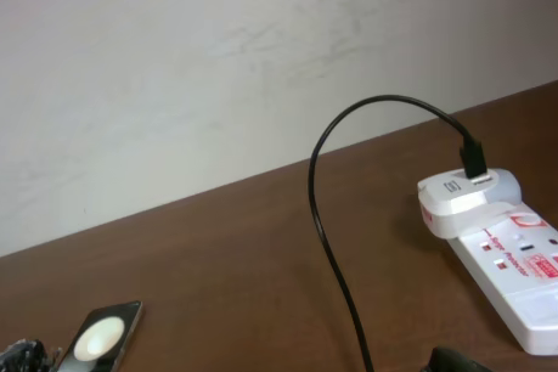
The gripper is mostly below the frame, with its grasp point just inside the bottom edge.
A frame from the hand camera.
| the phone forward separation from the fingertips along the gripper's pointing direction | 0.229 m |
| required lateral move for the phone | Left |
